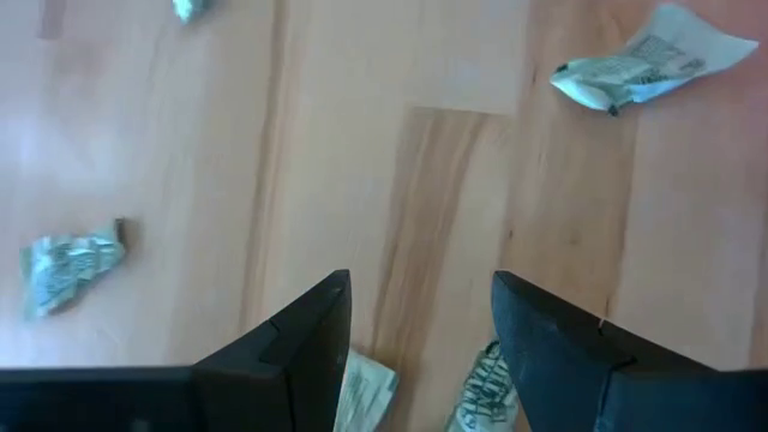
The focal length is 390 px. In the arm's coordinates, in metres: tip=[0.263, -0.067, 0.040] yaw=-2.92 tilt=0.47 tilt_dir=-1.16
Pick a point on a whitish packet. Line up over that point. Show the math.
Whitish packet: pixel (678, 49)
Spot straight below the gripper: (424, 281)
Gap right in the picture: about 0.090 m
Gap up in the picture: about 0.080 m
Picture right, in the arm's axes = (cos(yaw), sin(yaw)) = (cos(-2.92), sin(-2.92)) = (-0.976, -0.220)
Picture up, in the arm's axes = (-sin(yaw), cos(yaw)) = (0.220, -0.976)
Move = gap right * picture right + gap up * picture up = 0.090 * (-0.976, -0.220) + 0.080 * (0.220, -0.976) = (-0.070, -0.098) m
Target = tip + move = (0.263, -0.067) + (-0.070, -0.098) = (0.193, -0.165) m
Length of the move = sqrt((-0.070)^2 + (-0.098)^2) = 0.120 m
Lined up before the move (within 0.02 m)? 0.120 >= 0.02, so no
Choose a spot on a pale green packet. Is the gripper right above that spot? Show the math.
Pale green packet: pixel (65, 259)
Spot straight below the gripper: (424, 281)
Gap right in the picture: about -0.152 m
Gap up in the picture: about 0.009 m
Picture right, in the arm's axes = (cos(yaw), sin(yaw)) = (cos(-2.92), sin(-2.92)) = (-0.976, -0.220)
Picture up, in the arm's axes = (-sin(yaw), cos(yaw)) = (0.220, -0.976)
Move = gap right * picture right + gap up * picture up = -0.152 * (-0.976, -0.220) + 0.009 * (0.220, -0.976) = (0.150, 0.025) m
Target = tip + move = (0.263, -0.067) + (0.150, 0.025) = (0.413, -0.042) m
Length of the move = sqrt(0.150^2 + 0.025^2) = 0.152 m
Lined up (within 0.02 m)? 0.152 >= 0.02, so no
